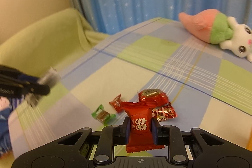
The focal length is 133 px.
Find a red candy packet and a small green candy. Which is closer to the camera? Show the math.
Red candy packet: pixel (141, 123), depth ≈ 13.2 cm
Small green candy: pixel (103, 114), depth ≈ 23.8 cm
Comparison: 13.2 < 23.8
Answer: red candy packet
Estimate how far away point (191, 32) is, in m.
0.46
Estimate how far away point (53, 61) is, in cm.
101.1
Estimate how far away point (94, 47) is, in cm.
46.2
